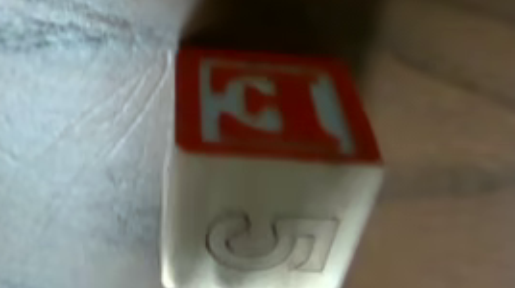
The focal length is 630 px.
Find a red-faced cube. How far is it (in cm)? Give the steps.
Pixel: (275, 168)
Edge pixels: (167, 169), (380, 184)
Size in pixels = sqrt((380 - 167)^2 + (184 - 169)^2) = 214 px
Real size ≈ 2.8 cm
Distance from the camera = focal length * real size / size in pixels = 630 * 2.8 / 214 = 8.2 cm
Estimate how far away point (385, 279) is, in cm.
14.6
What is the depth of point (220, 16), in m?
0.106
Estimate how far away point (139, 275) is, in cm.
14.6
